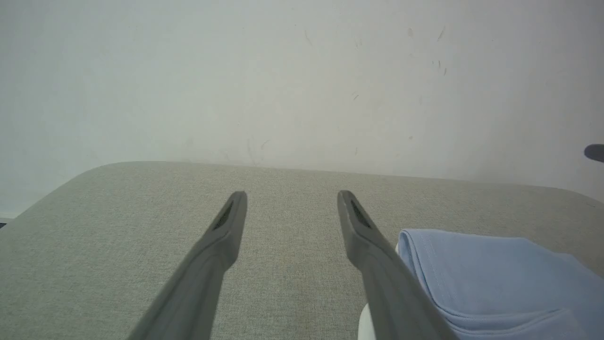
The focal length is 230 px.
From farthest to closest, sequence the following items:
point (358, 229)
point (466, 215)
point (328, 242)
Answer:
point (466, 215)
point (328, 242)
point (358, 229)

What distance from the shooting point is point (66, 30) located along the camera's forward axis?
45.9 cm

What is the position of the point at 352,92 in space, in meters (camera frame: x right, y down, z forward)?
(0.119, -0.161, 0.525)

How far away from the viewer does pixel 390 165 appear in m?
0.608

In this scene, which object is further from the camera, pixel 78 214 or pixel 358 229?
pixel 78 214

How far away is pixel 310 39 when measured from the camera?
0.476m

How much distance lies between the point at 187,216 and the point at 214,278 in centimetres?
25.4

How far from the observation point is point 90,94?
0.528 m

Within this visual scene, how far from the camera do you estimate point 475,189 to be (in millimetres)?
409

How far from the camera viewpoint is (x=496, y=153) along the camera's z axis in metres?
0.591

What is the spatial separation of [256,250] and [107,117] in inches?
22.02

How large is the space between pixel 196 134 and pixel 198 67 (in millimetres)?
161

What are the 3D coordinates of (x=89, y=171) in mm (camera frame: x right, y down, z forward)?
(-368, 14, 398)

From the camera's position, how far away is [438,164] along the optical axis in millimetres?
605

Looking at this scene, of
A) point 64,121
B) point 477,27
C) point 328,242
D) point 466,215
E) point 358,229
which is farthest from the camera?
point 64,121

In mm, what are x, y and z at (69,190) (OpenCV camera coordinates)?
(-349, 41, 341)

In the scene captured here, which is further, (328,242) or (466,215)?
(466,215)

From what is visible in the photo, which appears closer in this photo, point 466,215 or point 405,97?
point 466,215

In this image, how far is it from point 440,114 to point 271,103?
399 millimetres

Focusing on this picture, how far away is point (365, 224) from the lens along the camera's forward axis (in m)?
0.081

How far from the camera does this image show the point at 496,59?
0.490 meters

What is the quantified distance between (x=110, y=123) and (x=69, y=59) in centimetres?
15.5

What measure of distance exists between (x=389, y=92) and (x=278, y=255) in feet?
1.449
